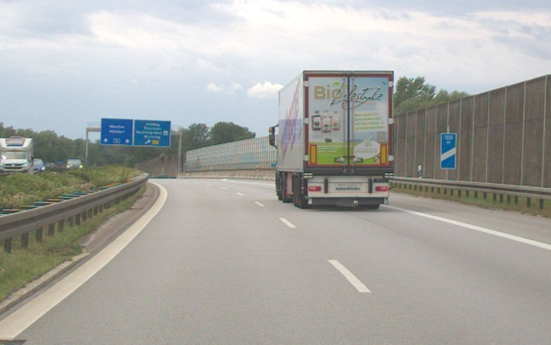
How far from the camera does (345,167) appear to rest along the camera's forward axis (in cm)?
4843

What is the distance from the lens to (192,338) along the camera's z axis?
14.7 metres

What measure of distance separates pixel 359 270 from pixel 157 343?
9.33 m

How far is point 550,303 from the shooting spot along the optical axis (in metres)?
18.5

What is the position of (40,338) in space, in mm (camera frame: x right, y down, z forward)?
(-1962, 1371, 14506)

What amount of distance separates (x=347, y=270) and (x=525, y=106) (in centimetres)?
4133

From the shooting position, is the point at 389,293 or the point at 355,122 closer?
the point at 389,293

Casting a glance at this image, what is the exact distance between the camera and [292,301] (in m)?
18.3

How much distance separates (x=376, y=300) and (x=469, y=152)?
5529cm

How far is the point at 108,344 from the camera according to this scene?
46.1 feet

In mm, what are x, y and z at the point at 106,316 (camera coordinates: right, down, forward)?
(-1610, 1362, 16517)

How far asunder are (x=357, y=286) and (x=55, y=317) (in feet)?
17.2

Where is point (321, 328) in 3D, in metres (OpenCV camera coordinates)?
(0.41, 1.38, 15.47)

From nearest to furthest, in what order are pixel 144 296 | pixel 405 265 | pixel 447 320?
pixel 447 320
pixel 144 296
pixel 405 265

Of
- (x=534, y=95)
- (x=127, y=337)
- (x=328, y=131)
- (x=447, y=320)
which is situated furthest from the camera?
(x=534, y=95)

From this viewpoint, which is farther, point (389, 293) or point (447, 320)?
point (389, 293)

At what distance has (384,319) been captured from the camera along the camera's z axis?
16.5 meters

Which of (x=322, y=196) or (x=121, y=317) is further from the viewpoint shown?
(x=322, y=196)

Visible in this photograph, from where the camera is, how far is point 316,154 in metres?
48.6

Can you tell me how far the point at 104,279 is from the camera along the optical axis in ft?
71.3

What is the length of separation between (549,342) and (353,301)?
13.2 feet

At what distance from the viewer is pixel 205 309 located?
17438 mm

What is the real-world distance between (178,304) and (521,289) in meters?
4.42
